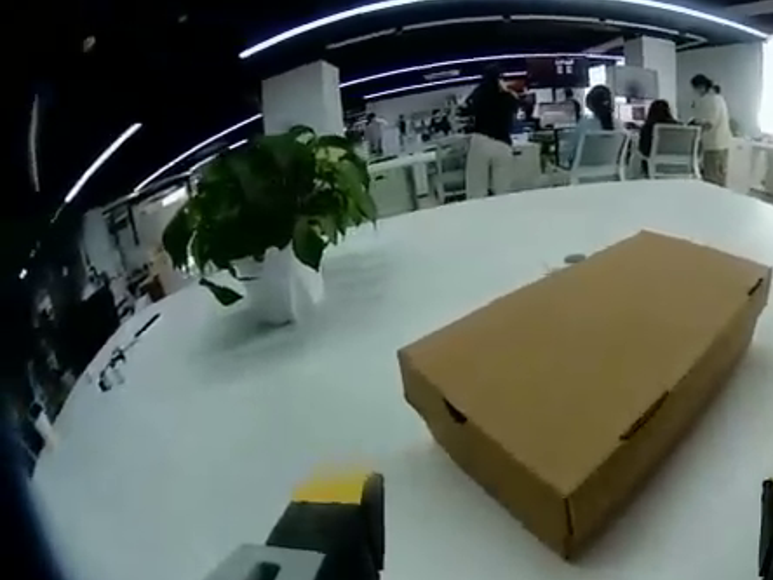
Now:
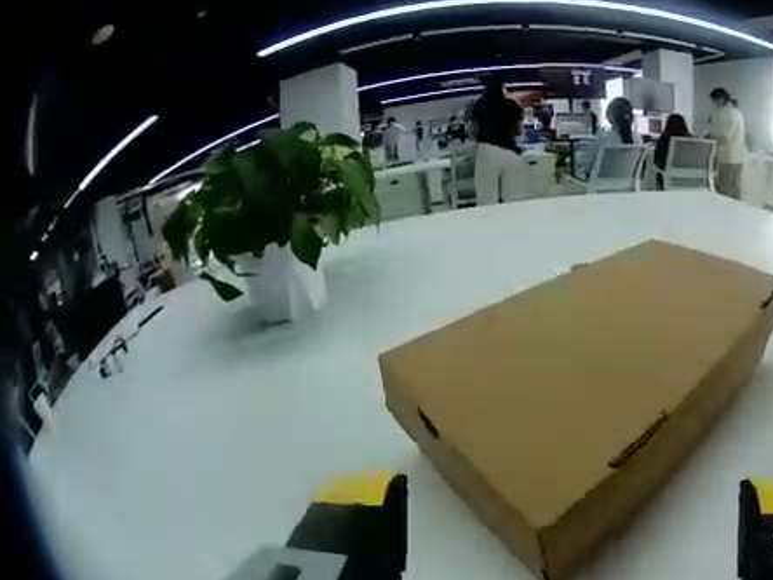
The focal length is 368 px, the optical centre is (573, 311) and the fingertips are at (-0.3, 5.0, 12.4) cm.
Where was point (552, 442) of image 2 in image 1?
[570, 421]
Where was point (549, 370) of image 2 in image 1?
[561, 358]
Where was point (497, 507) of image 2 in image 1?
[520, 482]
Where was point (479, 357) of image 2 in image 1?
[495, 350]
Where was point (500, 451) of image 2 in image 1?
[524, 431]
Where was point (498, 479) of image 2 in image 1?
[523, 456]
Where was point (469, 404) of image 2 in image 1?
[489, 392]
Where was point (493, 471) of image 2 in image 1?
[520, 448]
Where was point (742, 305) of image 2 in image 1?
[732, 292]
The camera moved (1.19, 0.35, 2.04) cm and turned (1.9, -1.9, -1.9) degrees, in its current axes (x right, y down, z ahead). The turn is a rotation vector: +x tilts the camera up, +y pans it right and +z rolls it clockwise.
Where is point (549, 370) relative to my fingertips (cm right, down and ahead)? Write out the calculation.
Match in image 1: (561, 358)
Lens distortion: small
Corrected for the turn = (561, 358) rotated by (-1.9, 1.9, 1.9) degrees = (571, 370)
Parallax in x = 571 − 549 = 22 px
Pixels from centre = 571 − 573 = -2 px
Depth = (focal length × move right − pixels from centre × move ahead) / parallax = (368 × 1.19 − (-2) × 2.04) / 22 = (437.92 − (-4.08)) / 22 = 442 / 22 = 20.1 cm
Right of the camera = (x − centre x) × depth / focal length = (549 − 573) × 20.1 / 368 = -1.3 cm
Down from the camera = (y − centre y) × depth / focal length = (370 − 311) × 20.1 / 368 = 3.2 cm
Offset = (right, down, depth) − fingertips = (-1.3, 3.2, 20.1) − (-0.3, 5.0, 12.4) = (-1.0, -1.8, 7.7) cm
Between the fingers? no
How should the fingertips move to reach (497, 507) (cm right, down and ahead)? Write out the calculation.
Match in image 1: (520, 482)
Lens distortion: too large to triangulate
Depth by eye ≈ 13.9 cm
Right of the camera ≈ -3.3 cm
Down from the camera ≈ 8.4 cm
Offset = (right, down, depth) − fingertips = (-3.3, 8.4, 13.9) − (-0.3, 5.0, 12.4) = (-3.0, 3.4, 1.5) cm
Between the fingers? no
